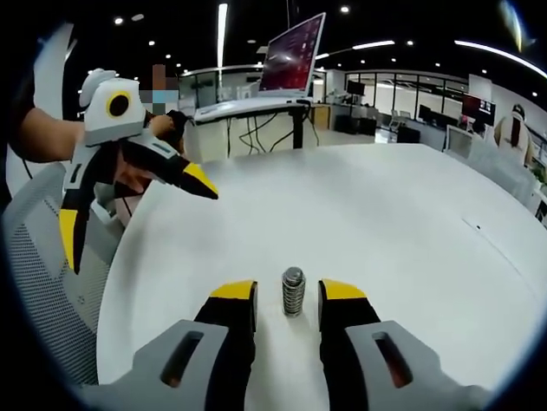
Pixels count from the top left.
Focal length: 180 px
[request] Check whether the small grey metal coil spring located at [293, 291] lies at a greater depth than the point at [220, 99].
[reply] no
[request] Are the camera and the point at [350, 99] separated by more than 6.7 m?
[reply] no
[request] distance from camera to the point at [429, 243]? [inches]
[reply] About 7.2 in.
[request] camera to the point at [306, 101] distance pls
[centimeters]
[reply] I'd say 34.2 cm.
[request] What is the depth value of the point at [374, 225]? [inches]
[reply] I'd say 9.0 in.
